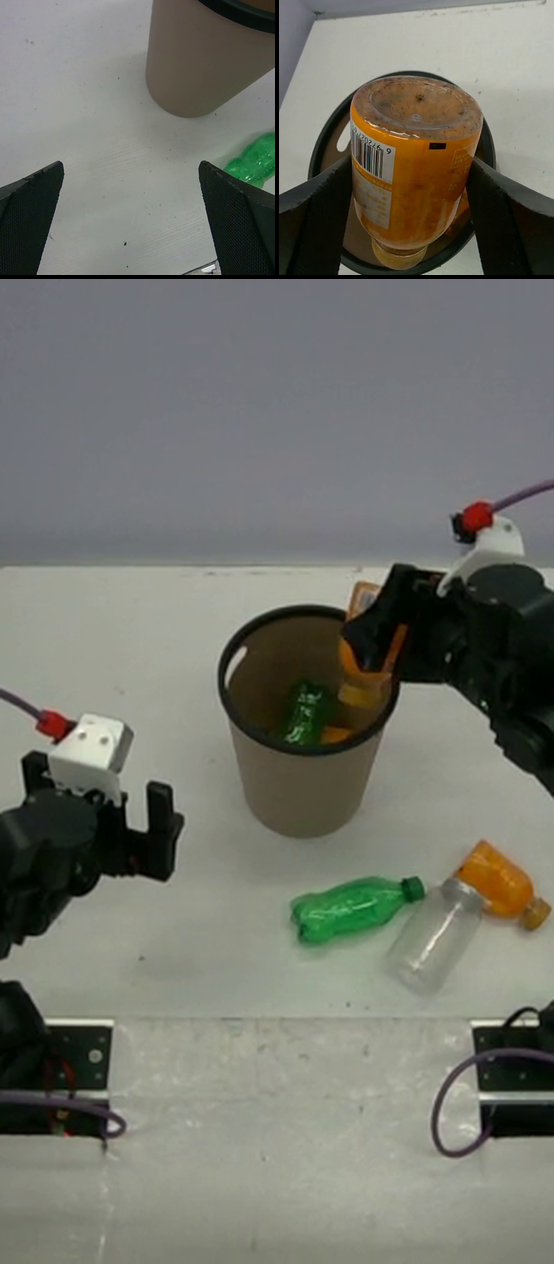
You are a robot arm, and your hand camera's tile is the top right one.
How far do I need to slide sideways to line up with the orange bottle at (411,171)? Answer in centimeters. Answer: Right by 0.1cm.
